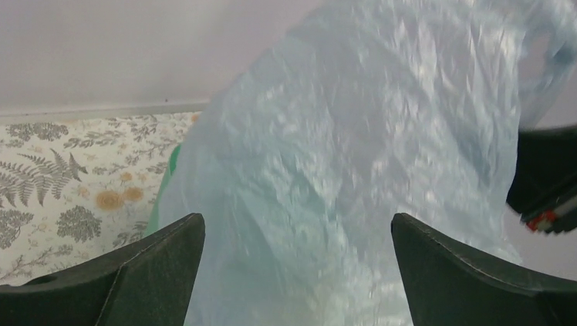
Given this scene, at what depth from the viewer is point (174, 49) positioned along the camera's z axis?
25.89 inches

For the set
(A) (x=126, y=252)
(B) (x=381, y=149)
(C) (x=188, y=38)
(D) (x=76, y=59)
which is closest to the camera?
(A) (x=126, y=252)

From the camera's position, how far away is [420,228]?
4.57 inches

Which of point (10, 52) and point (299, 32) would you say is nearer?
point (299, 32)

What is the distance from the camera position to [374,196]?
191mm

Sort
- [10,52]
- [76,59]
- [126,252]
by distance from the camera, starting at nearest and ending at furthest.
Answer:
[126,252] < [10,52] < [76,59]

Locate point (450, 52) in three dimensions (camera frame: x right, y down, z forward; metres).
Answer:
(0.100, -0.067, 0.199)

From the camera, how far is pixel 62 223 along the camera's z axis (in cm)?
50.8

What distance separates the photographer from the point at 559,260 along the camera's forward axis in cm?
63.2

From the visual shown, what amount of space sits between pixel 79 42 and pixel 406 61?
0.543 meters

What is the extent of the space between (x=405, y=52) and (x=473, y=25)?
0.153 feet

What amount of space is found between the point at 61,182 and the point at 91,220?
0.082 m

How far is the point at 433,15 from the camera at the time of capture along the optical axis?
202mm

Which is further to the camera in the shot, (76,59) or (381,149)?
(76,59)

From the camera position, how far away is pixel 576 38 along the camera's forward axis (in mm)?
206

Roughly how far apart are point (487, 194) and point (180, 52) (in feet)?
2.058

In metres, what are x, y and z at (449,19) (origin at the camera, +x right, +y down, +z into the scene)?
(0.099, -0.089, 0.202)

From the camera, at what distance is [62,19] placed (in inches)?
19.76

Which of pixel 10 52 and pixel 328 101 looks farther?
pixel 10 52

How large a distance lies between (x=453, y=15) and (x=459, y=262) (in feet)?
0.577

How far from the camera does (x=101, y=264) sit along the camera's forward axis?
0.088 meters

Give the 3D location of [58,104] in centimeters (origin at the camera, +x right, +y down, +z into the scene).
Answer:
(-41.1, -10.4, 61.3)

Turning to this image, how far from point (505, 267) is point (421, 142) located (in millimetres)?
124
